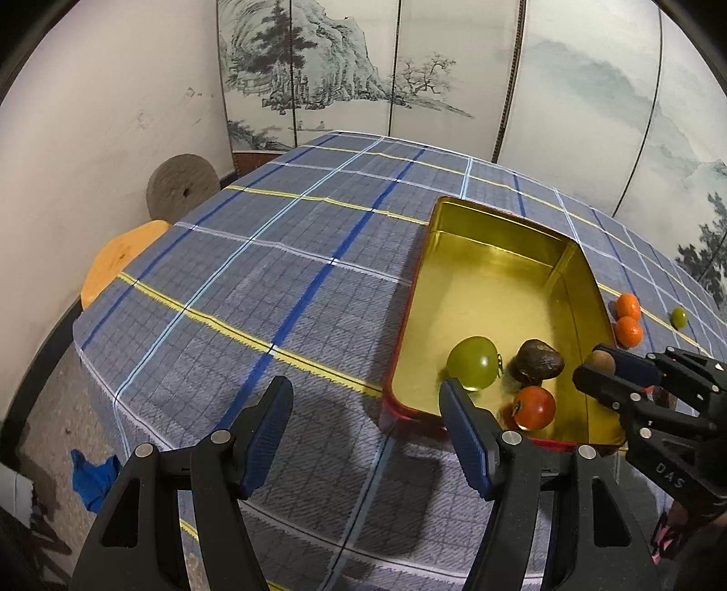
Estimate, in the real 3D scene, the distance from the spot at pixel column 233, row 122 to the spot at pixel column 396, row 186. Somewhere around 1475 millimeters.
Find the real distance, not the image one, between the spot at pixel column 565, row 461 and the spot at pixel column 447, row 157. approx 584 millimeters
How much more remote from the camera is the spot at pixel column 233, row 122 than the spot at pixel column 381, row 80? by 370 millimeters
